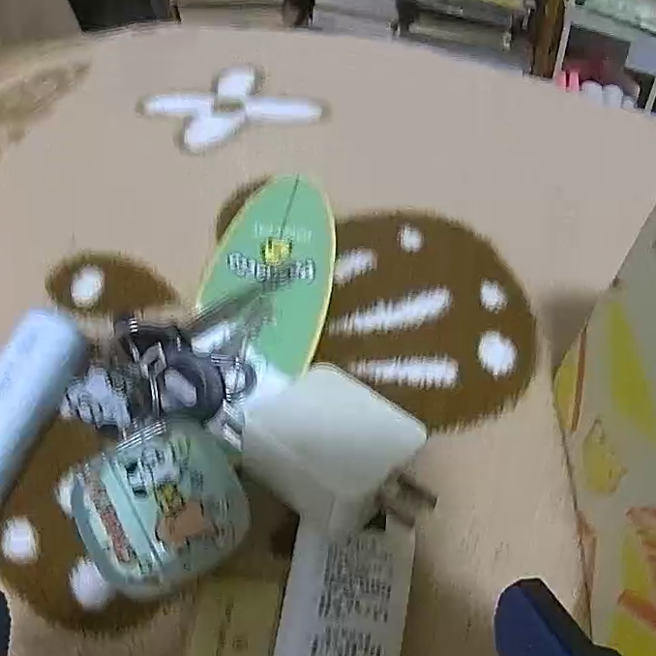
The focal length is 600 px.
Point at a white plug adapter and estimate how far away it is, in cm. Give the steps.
Pixel: (334, 450)
Edges: (290, 505), (385, 398)
Span in pixels = sqrt((385 - 290)^2 + (505 - 398)^2) = 143 px
True span: about 5.0 cm
Depth = focal length * true span / span in pixels = 600 * 5.0 / 143 = 21.0 cm
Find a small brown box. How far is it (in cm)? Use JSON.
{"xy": [226, 654], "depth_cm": 19.1}
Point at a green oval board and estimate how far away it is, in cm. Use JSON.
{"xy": [266, 266], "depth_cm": 25.4}
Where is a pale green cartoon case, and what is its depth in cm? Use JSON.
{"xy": [159, 513], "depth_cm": 19.2}
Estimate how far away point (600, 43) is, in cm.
86.5
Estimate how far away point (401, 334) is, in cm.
24.2
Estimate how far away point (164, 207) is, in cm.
28.5
